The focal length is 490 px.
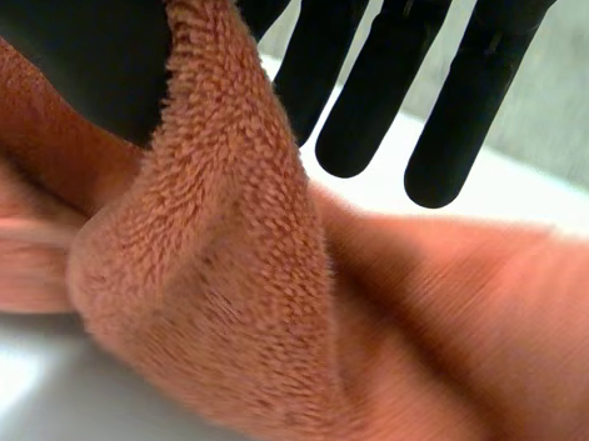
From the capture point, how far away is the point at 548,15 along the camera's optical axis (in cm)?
55.6

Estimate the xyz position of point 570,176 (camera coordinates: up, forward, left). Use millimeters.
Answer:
(55, 622, -346)

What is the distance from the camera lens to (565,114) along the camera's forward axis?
23.39 inches

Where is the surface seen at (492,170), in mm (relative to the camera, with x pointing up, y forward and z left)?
(56, 551, -219)

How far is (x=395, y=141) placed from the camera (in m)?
0.525

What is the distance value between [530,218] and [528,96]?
216mm

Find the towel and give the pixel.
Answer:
[221, 269]

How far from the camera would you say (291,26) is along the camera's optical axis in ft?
2.111

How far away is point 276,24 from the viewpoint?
649mm

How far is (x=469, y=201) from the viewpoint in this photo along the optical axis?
0.436m

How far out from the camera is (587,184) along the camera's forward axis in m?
0.620

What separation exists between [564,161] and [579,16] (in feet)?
0.562

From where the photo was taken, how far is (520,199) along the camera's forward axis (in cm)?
49.8
